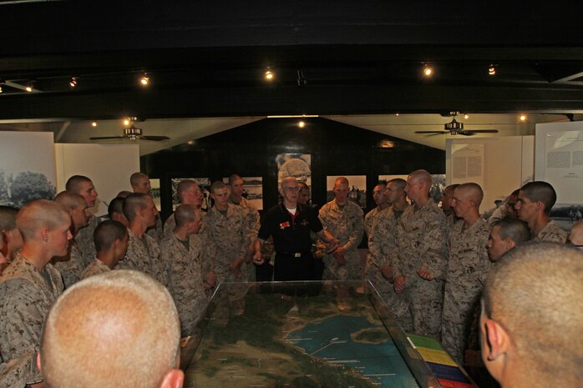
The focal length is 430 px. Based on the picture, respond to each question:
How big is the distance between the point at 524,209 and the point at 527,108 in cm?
265

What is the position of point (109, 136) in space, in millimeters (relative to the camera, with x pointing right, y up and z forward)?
(-3548, 1126, 8477)

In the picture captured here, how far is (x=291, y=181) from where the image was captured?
5129 mm

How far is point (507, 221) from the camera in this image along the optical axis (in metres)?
3.00

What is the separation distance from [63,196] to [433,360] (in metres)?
3.24

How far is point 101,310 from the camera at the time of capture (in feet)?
2.92

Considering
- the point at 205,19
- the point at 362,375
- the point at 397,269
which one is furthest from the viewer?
the point at 397,269

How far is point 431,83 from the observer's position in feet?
17.9

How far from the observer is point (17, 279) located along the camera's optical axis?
217 centimetres

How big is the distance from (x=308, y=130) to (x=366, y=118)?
1.22 m

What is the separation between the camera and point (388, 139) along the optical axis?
9.16m

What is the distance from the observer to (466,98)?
5574 millimetres

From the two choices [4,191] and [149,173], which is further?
[149,173]

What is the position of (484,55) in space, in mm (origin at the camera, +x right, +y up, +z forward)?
(1640, 1176, 3682)

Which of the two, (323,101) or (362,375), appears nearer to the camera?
(362,375)

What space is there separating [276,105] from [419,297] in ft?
9.35

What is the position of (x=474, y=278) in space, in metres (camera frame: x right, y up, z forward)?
(1.50, -0.69, 3.54)

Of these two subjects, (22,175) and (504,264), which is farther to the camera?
(22,175)

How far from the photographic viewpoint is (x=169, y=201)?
895 centimetres

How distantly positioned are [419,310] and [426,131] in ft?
17.3

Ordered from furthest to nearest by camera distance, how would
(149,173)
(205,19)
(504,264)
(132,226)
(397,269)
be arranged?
1. (149,173)
2. (397,269)
3. (132,226)
4. (205,19)
5. (504,264)

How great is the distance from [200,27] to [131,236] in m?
1.74

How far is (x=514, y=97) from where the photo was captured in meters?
5.62
